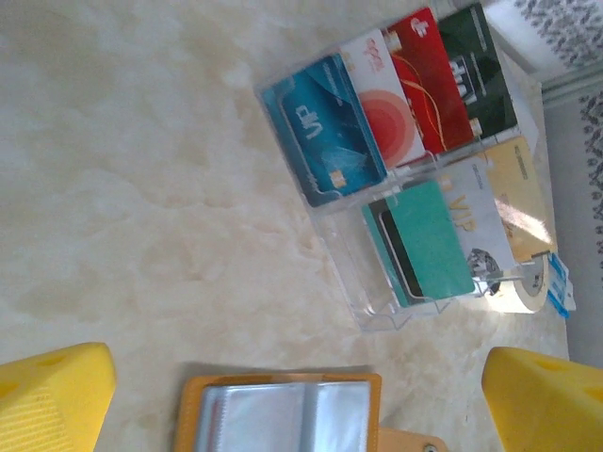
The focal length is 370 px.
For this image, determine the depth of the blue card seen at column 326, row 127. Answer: 0.245 metres.
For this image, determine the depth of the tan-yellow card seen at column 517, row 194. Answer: 0.259 metres.
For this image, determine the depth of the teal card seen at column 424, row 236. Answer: 0.261 metres.
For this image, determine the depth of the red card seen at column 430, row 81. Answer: 0.239 metres.
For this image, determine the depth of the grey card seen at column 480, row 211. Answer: 0.256 metres.
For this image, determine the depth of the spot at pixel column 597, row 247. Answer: 0.612 metres.
